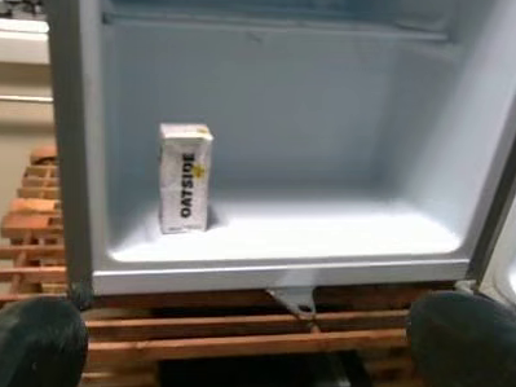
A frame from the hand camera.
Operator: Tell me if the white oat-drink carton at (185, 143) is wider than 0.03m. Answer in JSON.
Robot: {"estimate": true}
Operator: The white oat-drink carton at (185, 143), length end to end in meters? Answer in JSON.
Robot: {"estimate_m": 0.100}
